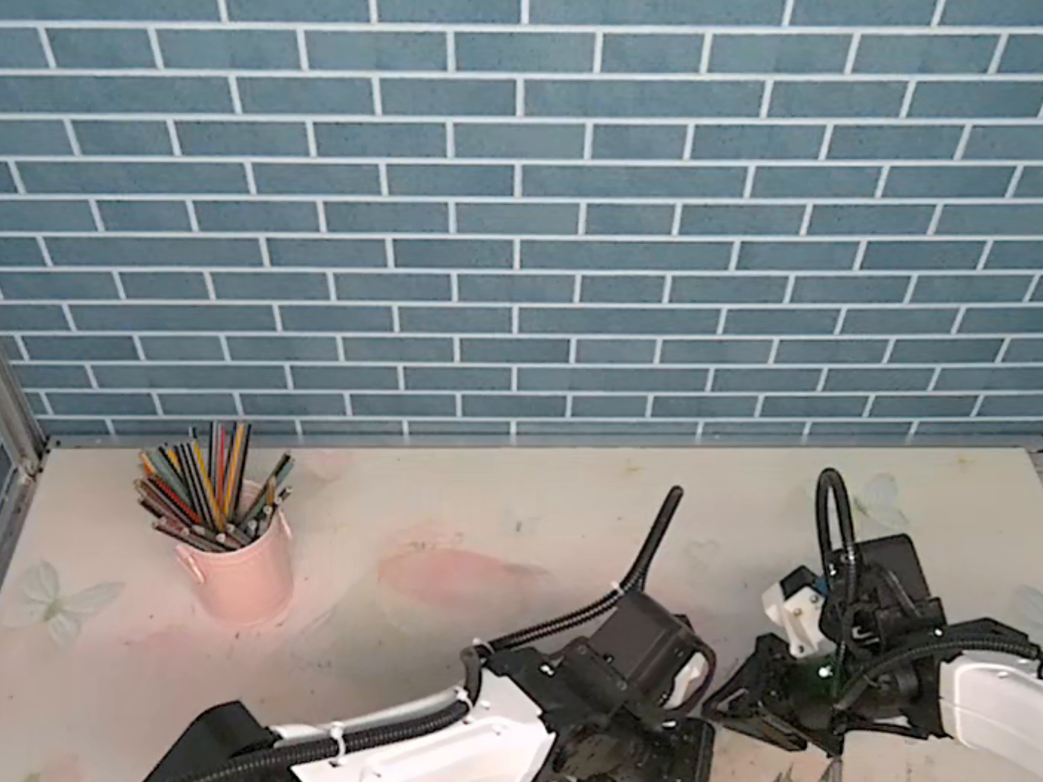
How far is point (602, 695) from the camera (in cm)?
71.5
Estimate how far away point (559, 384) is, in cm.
120.5
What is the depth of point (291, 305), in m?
1.12
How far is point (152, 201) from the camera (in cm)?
103.6
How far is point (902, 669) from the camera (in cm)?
70.0
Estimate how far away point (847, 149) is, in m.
1.00
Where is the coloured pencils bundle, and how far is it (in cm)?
(193, 489), 100.3 cm
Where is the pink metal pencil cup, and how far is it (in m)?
(254, 585), 1.034 m
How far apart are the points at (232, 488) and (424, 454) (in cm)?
26.0
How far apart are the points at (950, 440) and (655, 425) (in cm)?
34.9
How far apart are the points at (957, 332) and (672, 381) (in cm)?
30.3
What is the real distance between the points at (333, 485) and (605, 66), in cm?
51.7
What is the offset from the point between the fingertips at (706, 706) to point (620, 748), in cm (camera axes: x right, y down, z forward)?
-9.2, 0.1, -18.1
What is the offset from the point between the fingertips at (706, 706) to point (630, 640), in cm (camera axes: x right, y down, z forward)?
-8.8, -7.6, -21.2
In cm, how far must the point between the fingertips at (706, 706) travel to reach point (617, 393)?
42.3
